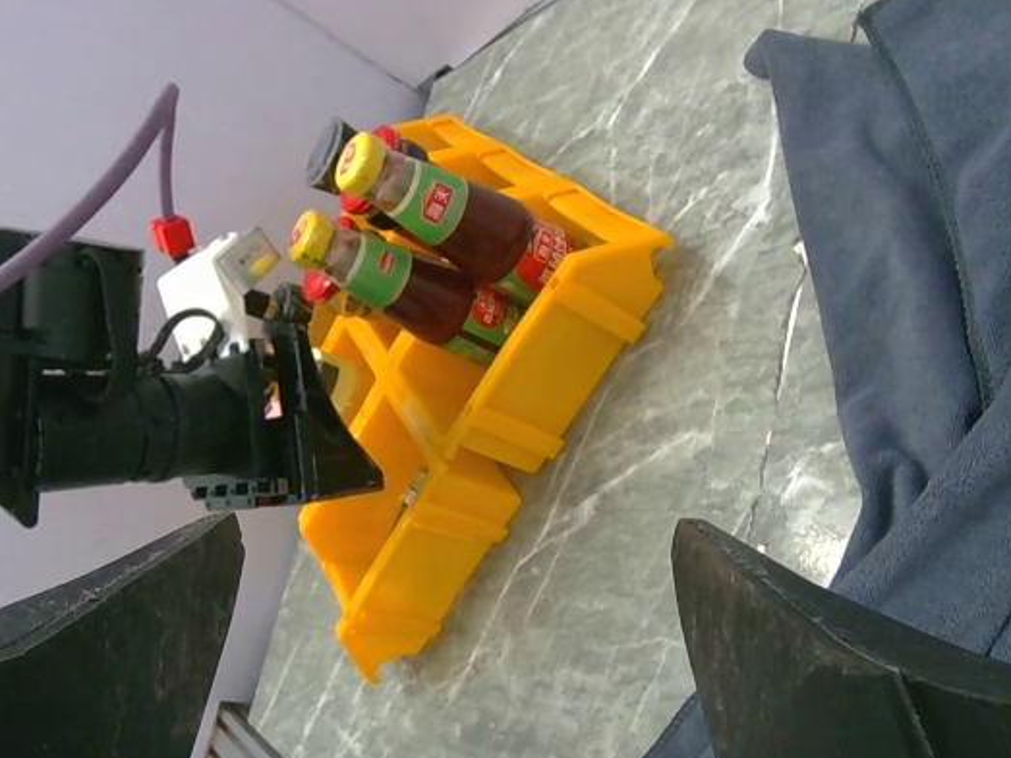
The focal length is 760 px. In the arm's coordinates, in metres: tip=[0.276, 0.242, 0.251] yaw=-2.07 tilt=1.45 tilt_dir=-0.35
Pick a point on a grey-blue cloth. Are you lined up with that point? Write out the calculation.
Grey-blue cloth: pixel (934, 136)
Going straight down, the gripper lands at: (975, 689)
Error right in the image ≈ 0.058 m (measured parallel to the ground, though from here the point appears left of the landing spot)
Error up in the image ≈ 0.231 m
Image right, in the arm's axes = (cos(yaw), sin(yaw)) = (cos(-2.07), sin(-2.07)) = (-0.479, -0.878)
Image up, in the arm's axes = (-sin(yaw), cos(yaw)) = (0.878, -0.479)
Move = error right × image right + error up × image up = 0.058 × (-0.479, -0.878) + 0.231 × (0.878, -0.479) = (0.175, -0.162) m
New position = tip + move = (0.276, 0.242) + (0.175, -0.162) = (0.451, 0.080) m
Length of the move = √(0.175² + (-0.162)²) = 0.238 m
Lined up (within 0.02 m)? 0.238 ≥ 0.02, so no
